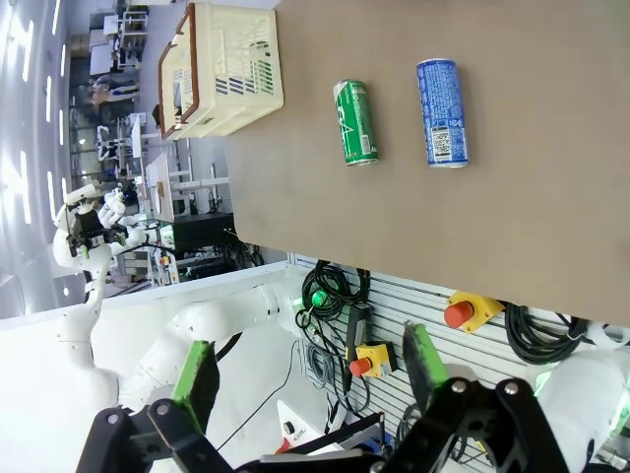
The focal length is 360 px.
Question: camera to the green can seen at (356, 122) longer than camera to pixel (583, 390)?
Answer: yes

Question: How far into the scene is the Shopping basket seen at (225, 68), counting from the camera (millimetres)?
Answer: The camera is 668 millimetres from the Shopping basket seen at (225, 68).

Question: how far away is the blue can seen at (441, 111) from the camera in this shot
Measure in millimetres.
Answer: About 389 millimetres.

Question: What's the distance to pixel (81, 222) from the camera position (millimetres)?
Answer: Around 731 millimetres.

Question: how far away is the green can seen at (356, 122) from the Shopping basket seen at (225, 68)
Measure in millimetres.
Answer: The distance is about 342 millimetres.

Question: Can you tell me which is farther away, pixel (433, 445) or pixel (302, 86)?
Answer: The farther one is pixel (302, 86).

